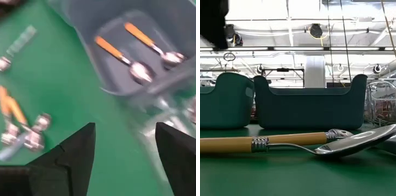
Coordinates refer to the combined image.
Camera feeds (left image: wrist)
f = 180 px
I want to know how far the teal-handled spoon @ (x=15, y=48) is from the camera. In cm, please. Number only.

55.6

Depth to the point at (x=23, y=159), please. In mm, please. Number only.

404

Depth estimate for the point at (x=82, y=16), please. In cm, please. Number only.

39.6

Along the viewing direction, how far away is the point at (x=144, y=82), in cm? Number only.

35.8

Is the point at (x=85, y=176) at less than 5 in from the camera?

yes

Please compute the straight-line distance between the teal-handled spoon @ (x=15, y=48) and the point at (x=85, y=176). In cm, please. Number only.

56.8

